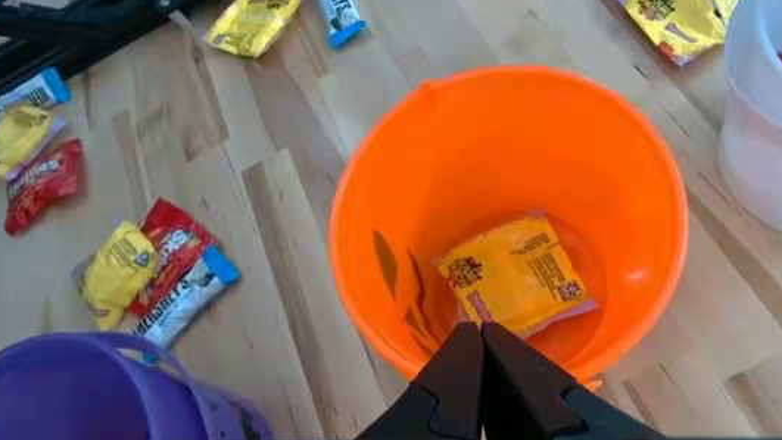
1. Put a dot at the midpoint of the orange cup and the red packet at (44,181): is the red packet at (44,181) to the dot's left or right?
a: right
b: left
b
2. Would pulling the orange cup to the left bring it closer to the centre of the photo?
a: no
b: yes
b
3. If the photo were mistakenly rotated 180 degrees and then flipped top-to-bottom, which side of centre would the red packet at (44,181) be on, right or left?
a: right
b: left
a
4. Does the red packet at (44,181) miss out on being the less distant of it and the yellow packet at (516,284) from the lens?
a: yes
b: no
a
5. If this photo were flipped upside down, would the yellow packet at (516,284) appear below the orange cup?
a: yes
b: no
b
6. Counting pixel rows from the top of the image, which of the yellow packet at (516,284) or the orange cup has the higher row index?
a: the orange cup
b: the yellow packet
b
